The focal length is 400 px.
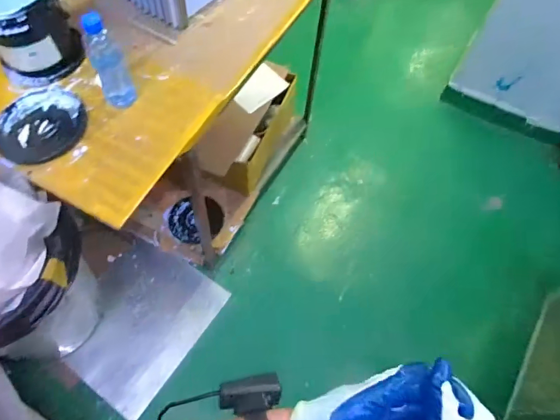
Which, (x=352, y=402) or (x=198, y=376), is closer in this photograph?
(x=352, y=402)

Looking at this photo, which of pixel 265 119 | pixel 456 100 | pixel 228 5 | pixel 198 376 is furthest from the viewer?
pixel 456 100

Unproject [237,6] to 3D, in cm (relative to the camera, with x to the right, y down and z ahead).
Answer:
(-11.9, -53.3, 107.0)

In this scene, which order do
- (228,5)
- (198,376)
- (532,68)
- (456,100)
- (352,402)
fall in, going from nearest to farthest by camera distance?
(352,402)
(228,5)
(198,376)
(532,68)
(456,100)

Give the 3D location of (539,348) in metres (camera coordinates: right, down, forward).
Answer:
(0.856, 0.467, 1.444)

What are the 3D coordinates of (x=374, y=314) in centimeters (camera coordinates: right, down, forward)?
(37.3, 43.1, 169.0)

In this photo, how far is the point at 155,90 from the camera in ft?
3.119

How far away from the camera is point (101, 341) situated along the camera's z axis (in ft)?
4.610

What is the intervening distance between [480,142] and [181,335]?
66.26 inches

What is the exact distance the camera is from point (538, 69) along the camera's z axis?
5.968ft

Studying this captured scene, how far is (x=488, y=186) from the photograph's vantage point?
7.248 ft

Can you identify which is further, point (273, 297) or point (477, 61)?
point (477, 61)

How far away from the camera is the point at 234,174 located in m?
1.508

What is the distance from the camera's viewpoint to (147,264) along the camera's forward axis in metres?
1.535

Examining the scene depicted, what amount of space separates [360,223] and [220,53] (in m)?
0.986

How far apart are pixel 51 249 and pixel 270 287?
0.889 m

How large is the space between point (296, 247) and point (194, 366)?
63.7 cm

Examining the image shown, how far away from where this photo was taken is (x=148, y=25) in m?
1.019

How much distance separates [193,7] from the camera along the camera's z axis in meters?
1.039

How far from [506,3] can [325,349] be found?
156.3 centimetres

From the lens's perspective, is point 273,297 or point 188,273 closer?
point 188,273

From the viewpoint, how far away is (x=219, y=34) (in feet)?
3.505

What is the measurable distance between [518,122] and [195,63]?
158.2 cm
